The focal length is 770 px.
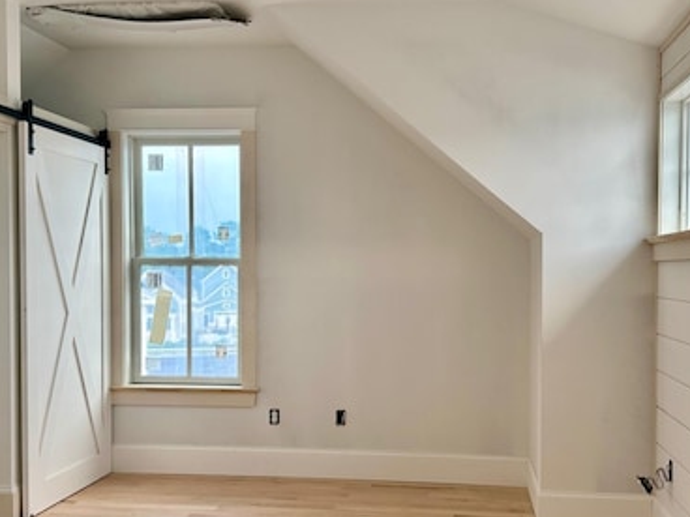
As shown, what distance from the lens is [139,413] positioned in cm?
518

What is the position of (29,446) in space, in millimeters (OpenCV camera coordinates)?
(-1726, 1032, 4148)

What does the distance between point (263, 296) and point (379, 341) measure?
2.76 ft

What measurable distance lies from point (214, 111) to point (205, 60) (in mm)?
356

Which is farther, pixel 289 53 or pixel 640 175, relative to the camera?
pixel 289 53

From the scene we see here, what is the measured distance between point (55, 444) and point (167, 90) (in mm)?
2407

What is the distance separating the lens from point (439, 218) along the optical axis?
499 centimetres

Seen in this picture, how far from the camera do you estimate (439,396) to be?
16.3 ft

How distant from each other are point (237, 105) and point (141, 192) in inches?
35.4

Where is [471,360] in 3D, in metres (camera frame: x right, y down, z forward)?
(0.82, 0.67, 4.94)

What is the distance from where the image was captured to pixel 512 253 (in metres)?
4.93

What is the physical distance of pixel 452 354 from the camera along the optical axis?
4.96 meters

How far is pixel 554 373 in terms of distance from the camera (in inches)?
160

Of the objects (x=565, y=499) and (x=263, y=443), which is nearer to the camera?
(x=565, y=499)

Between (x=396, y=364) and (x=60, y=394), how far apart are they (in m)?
2.08

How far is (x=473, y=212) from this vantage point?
4.97 meters

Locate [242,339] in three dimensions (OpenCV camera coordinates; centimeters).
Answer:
(-69, 55, 513)

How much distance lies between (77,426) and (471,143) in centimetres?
291

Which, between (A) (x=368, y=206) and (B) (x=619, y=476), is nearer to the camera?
(B) (x=619, y=476)

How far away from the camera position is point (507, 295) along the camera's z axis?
4921mm

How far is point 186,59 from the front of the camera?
17.2 ft
